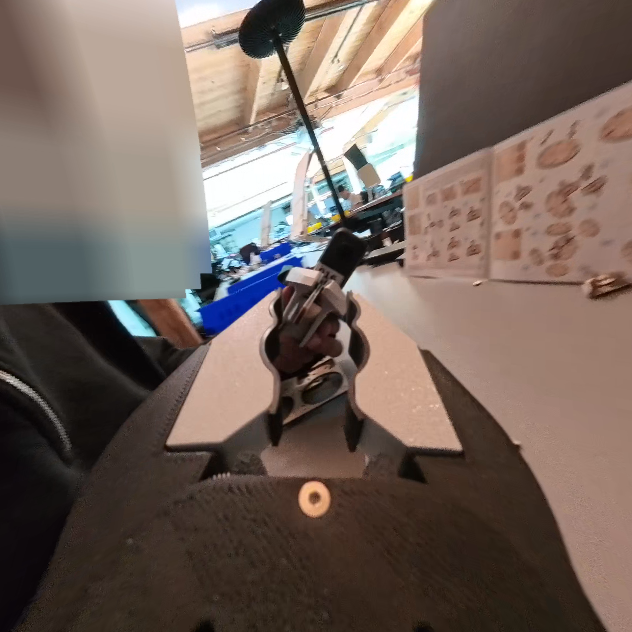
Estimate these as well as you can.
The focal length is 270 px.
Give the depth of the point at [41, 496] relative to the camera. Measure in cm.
15.5 cm.
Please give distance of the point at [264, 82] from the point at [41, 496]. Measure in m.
6.126 m.
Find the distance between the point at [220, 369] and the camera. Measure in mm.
83 mm.
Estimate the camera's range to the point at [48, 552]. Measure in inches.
5.8 in.
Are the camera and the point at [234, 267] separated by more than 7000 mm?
No.
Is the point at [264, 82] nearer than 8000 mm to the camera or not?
Yes.
